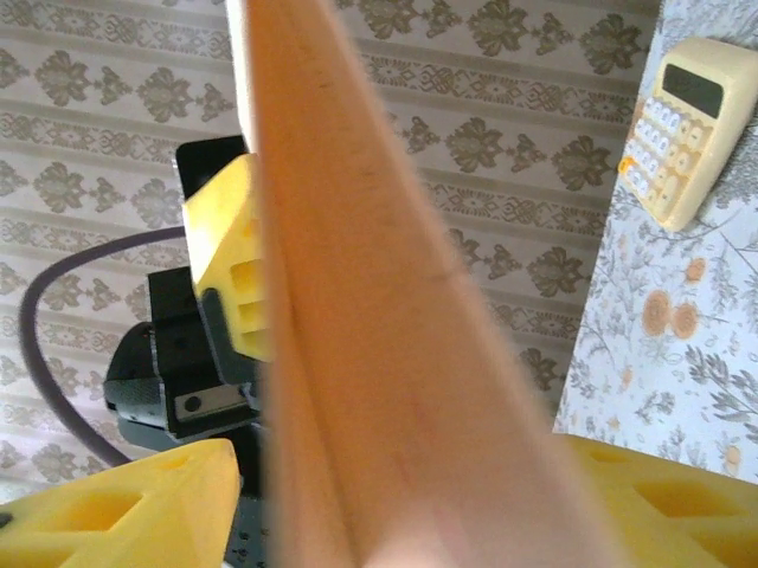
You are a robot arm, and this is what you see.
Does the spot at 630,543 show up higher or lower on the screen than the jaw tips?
The spot at 630,543 is lower in the photo.

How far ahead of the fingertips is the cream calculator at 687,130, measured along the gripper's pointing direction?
The cream calculator at 687,130 is 29.2 centimetres ahead.

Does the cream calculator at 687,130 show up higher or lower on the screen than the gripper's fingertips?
The cream calculator at 687,130 is higher in the camera image.

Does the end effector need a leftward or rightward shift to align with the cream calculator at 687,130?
That's right.

